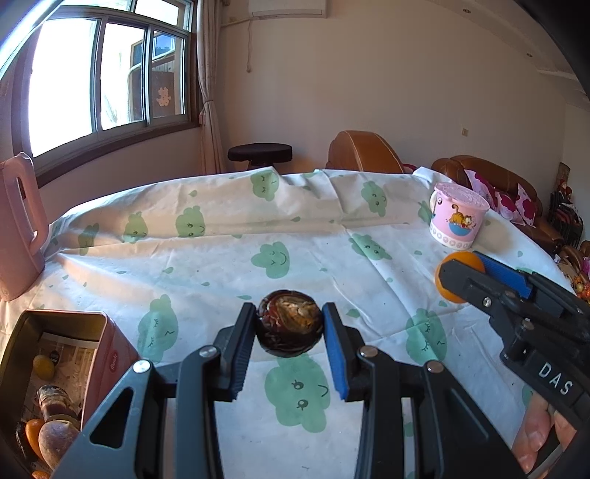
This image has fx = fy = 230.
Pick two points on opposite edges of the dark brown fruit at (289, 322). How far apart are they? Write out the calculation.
Real size ≈ 3.5 cm
Opposite edges: (286, 358), (293, 290)
Size in the image = √((293 − 286)² + (358 − 290)²) = 68 px
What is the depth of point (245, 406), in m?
0.124
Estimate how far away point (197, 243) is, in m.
0.279
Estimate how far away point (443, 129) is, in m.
1.811
